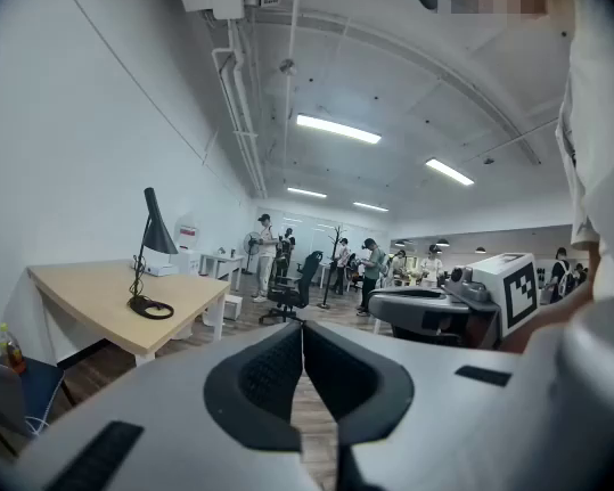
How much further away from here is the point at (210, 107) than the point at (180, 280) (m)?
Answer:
Taking the point at (180, 280) as the reference, the point at (210, 107) is farther away by 0.71 m.
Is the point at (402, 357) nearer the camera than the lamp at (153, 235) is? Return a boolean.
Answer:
true
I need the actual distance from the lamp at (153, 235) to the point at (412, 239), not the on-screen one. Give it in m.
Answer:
The segment joining the lamp at (153, 235) and the point at (412, 239) has a length of 6.40 m.
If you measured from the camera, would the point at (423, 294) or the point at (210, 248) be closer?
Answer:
Looking at the point at (423, 294) and the point at (210, 248), what sits nearer the lens is the point at (423, 294).
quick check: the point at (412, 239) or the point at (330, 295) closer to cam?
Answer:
Between the point at (412, 239) and the point at (330, 295), the one that comes first in depth is the point at (330, 295).
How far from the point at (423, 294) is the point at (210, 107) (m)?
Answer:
Measured point to point, the point at (210, 107) and the point at (423, 294) are 2.98 m apart.
